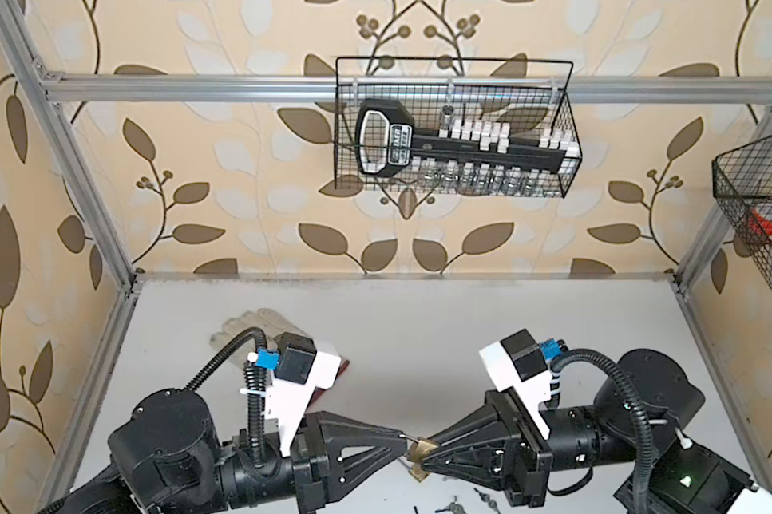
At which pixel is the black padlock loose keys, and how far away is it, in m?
(457, 509), 0.908 m
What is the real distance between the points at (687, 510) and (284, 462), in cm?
33.9
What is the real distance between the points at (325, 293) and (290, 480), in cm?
78.5
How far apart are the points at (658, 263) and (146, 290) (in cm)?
108.4
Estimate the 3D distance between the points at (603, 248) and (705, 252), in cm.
20.1
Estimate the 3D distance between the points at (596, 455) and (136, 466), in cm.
38.0
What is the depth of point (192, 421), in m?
0.416
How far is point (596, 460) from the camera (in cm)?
52.6
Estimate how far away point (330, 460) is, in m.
0.482
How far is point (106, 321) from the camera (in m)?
1.228
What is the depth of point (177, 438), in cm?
40.6
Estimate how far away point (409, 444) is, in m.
0.516
